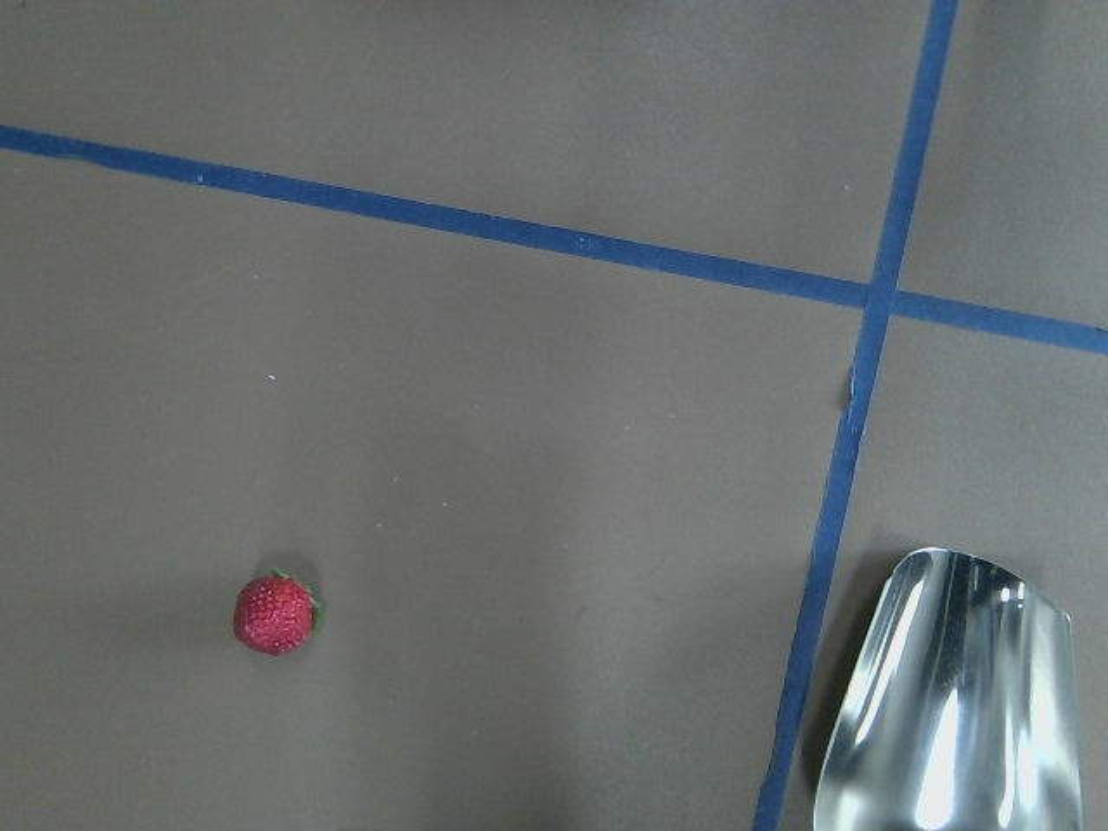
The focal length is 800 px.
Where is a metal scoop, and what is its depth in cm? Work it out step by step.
Location: (944, 691)
Edge pixels: (847, 689), (1075, 689)
Size in pixels = 1075 - 847 = 228 px
Physical size ~ 8.6 cm
Depth = focal length * physical size / size in pixels = 800 * 8.6 / 228 = 30.2 cm
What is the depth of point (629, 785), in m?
0.334
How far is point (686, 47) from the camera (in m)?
0.322
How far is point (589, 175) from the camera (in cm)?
32.7
